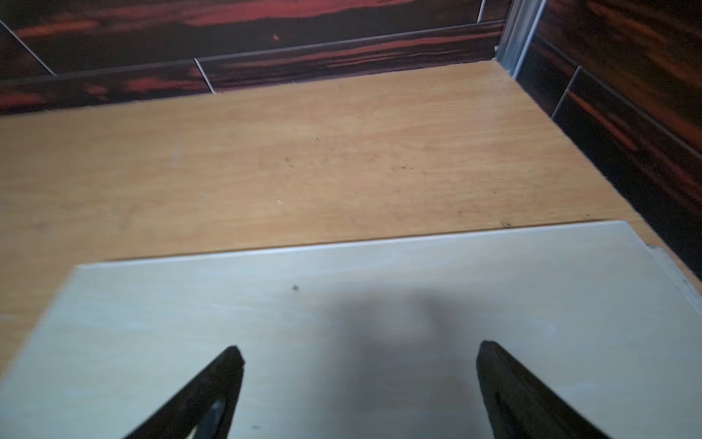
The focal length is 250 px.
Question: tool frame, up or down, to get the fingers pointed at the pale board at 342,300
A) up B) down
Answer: B) down

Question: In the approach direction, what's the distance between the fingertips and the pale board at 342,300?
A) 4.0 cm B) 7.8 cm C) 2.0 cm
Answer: B) 7.8 cm

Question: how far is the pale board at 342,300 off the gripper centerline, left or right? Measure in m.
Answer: 0.013 m to the left.

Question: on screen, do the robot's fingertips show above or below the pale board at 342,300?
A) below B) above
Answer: A) below

